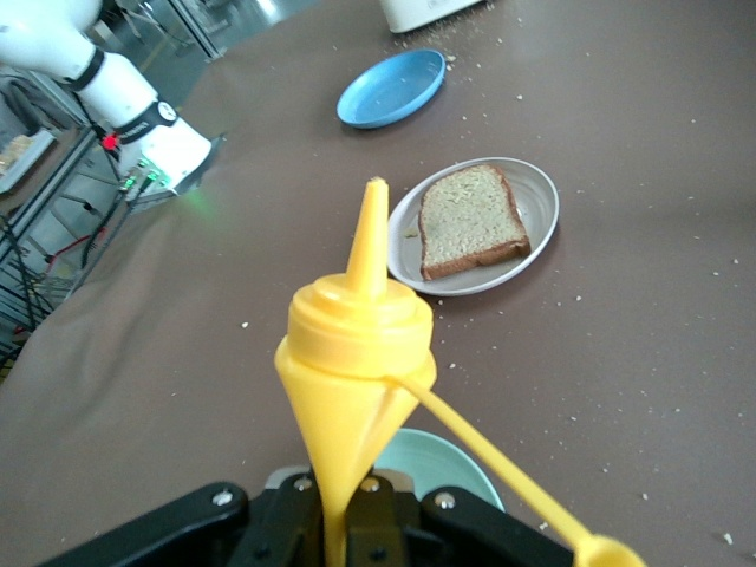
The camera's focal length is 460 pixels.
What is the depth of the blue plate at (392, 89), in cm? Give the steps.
Actual size: about 19.8 cm
Edges: (339, 119), (445, 60)
Size in pixels = sqrt((445 - 339)^2 + (119 - 60)^2) = 121 px
Depth = focal length * actual size / size in pixels = 460 * 19.8 / 121 = 75.3 cm
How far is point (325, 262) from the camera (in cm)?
60.4
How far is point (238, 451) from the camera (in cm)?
48.1
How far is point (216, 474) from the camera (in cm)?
47.5
